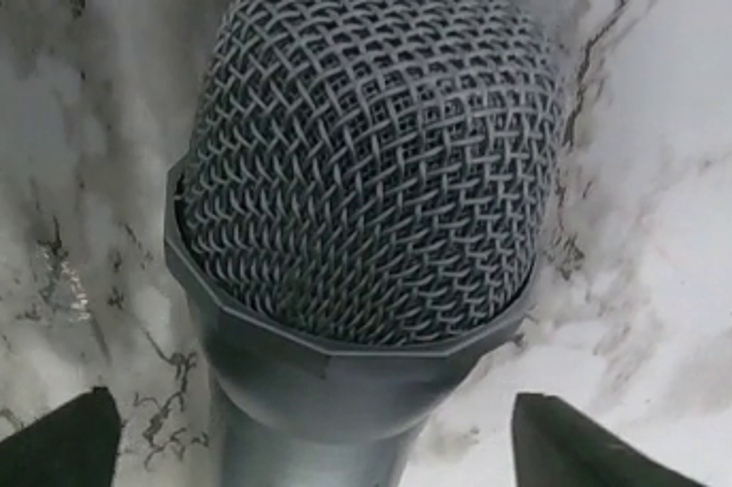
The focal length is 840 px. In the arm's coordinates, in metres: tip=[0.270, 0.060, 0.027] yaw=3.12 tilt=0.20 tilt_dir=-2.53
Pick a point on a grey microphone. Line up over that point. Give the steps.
Grey microphone: pixel (358, 192)
Spot straight below the gripper: (321, 415)
Error right in the image ~ 0.003 m
Error up in the image ~ 0.068 m
Image right, in the arm's axes = (cos(yaw), sin(yaw)) = (cos(3.12), sin(3.12)) = (-1.000, 0.022)
Image up, in the arm's axes = (-sin(yaw), cos(yaw)) = (-0.022, -1.000)
Move = error right * image right + error up * image up = 0.003 * (-1.000, 0.022) + 0.068 * (-0.022, -1.000) = (-0.004, -0.068) m
Goal = tip + move = (0.270, 0.060) + (-0.004, -0.068) = (0.266, -0.008) m
Length of the move = sqrt((-0.004)**2 + (-0.068)**2) = 0.068 m
Lined up before the move (within 0.02 m)? 0.068 >= 0.02, so no
